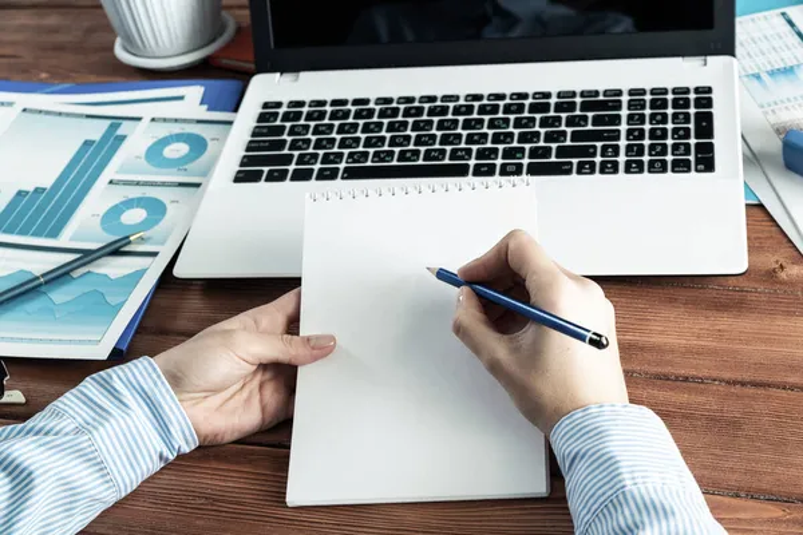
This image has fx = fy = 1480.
The maximum extent of the notebook spiral binding at [419, 187] is roughly 15 cm.
When the laptop keyboard at [483, 135] is compared to the black keyboard key at [407, 171], the one with the greater longest dimension is the laptop keyboard.
distance from the black keyboard key at [407, 171] to the laptop keyboard at [483, 135] is roughly 6 cm
